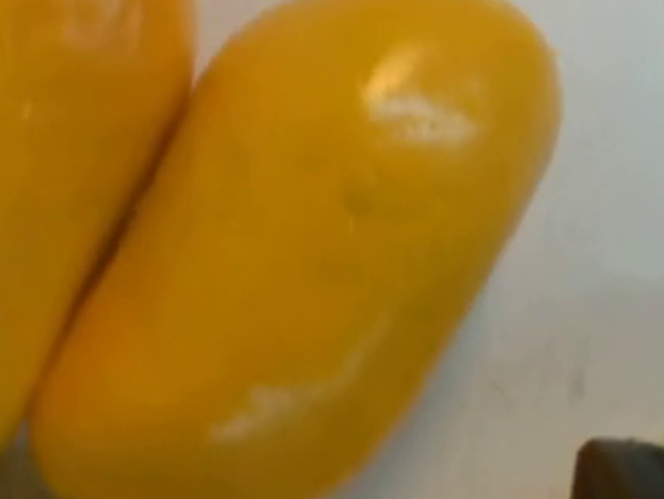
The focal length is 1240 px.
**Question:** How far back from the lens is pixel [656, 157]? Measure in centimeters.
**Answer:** Approximately 27.1 centimeters

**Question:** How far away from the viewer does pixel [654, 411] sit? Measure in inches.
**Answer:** Approximately 10.2 inches

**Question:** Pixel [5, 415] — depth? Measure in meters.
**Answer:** Approximately 0.219 meters

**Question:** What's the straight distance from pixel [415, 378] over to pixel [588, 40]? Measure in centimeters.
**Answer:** Approximately 9.3 centimeters

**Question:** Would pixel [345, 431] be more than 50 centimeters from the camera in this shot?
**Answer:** No

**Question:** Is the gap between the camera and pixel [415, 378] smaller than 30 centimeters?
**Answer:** Yes

